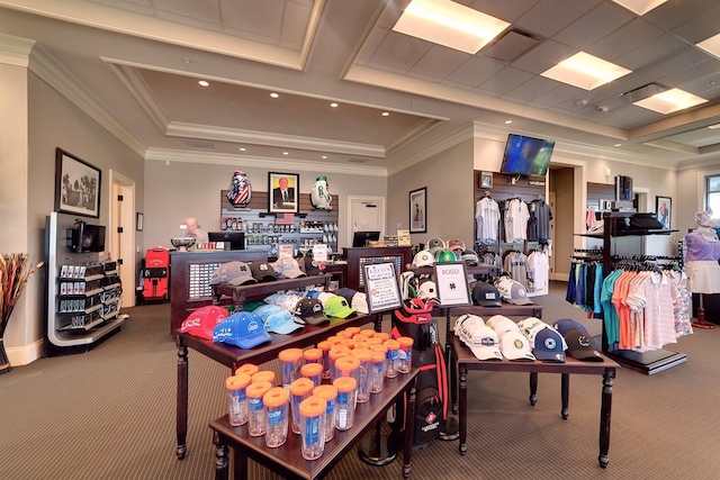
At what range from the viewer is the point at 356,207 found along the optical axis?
7852 mm

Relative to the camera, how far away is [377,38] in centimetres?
315

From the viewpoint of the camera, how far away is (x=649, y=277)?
2625 mm

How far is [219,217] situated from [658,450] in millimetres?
7163

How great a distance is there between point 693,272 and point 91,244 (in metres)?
8.16

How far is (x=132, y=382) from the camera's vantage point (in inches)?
105

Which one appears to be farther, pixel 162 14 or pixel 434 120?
pixel 434 120

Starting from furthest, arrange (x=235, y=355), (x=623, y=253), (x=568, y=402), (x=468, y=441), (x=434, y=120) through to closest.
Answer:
1. (x=434, y=120)
2. (x=623, y=253)
3. (x=568, y=402)
4. (x=468, y=441)
5. (x=235, y=355)

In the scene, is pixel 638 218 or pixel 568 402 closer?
pixel 568 402

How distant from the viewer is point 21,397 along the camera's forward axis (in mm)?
2398

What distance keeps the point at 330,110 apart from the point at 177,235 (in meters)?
4.22

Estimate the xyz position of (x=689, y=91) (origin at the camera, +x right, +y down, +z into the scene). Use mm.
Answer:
(4866, -2196, 4488)

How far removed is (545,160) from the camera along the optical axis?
226 inches

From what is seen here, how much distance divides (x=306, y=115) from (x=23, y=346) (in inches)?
178

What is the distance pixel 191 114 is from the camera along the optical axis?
505cm

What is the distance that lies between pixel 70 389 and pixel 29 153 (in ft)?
7.56

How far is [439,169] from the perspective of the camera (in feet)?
20.2

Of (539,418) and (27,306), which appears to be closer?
(539,418)

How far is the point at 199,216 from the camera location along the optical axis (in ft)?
21.6

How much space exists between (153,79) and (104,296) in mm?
2837

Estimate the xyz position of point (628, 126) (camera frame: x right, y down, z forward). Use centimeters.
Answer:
(515, -218, 583)

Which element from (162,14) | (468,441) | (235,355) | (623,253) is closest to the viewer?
(235,355)

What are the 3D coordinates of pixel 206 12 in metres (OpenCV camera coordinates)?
(-1.41, -2.09, 2.79)
